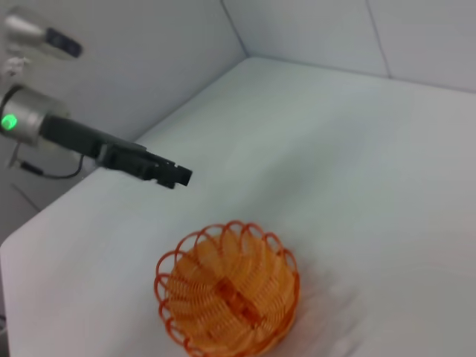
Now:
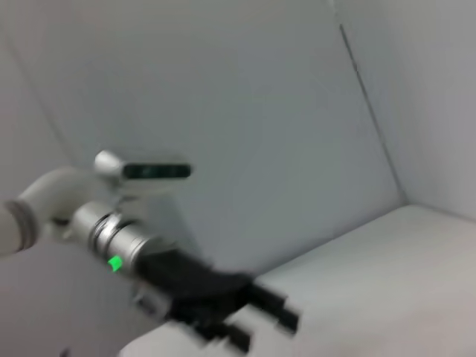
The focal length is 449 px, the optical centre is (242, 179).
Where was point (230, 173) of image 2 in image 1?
[61, 61]
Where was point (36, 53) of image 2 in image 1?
out of view
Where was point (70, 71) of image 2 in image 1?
out of view
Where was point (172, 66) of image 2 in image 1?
out of view
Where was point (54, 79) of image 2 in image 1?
out of view
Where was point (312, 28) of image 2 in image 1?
out of view
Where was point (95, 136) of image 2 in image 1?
out of view
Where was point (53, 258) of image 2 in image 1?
out of view
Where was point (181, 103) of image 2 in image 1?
out of view
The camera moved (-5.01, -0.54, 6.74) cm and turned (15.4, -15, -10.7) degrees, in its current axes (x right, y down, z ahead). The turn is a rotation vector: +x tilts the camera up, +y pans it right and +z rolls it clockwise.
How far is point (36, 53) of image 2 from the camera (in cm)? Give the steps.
Same point in image 1: out of view, so can't triangulate
Depth by eye ≈ 72.5 cm
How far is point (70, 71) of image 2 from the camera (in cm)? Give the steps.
Same point in image 1: out of view, so can't triangulate
Depth by eye ≈ 73.4 cm
